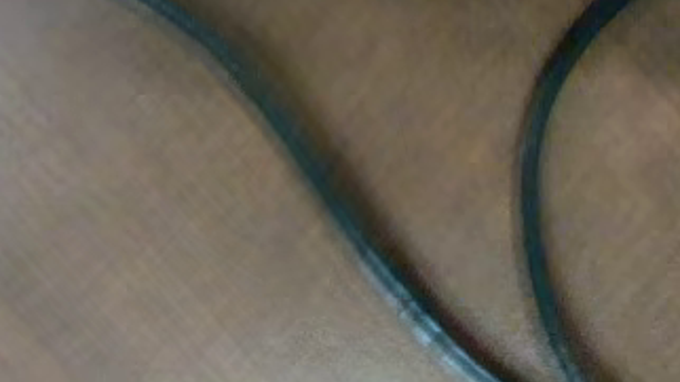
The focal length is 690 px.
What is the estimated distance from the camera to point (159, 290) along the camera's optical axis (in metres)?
0.162

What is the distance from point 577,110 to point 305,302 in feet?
0.248

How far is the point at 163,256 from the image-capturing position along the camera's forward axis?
6.35 inches

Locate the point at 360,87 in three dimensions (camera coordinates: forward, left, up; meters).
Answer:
(0.154, -0.005, 0.023)

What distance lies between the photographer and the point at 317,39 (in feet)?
0.506

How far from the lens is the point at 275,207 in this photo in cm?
15.8

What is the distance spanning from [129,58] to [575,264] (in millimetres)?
111

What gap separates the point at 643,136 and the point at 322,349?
88mm

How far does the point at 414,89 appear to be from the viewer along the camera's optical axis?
0.153 meters

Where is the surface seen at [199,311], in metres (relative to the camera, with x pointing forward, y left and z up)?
(0.162, 0.032, -0.028)

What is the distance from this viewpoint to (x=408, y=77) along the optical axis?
153 mm

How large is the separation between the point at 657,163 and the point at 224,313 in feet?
0.343

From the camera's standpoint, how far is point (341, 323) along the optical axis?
15.9 cm

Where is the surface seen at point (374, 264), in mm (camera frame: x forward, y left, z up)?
(156, -8, -17)

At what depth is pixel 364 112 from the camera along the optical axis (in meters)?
0.155

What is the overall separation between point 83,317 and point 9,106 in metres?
0.051

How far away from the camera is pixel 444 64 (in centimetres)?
15.2

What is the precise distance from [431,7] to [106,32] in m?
0.073
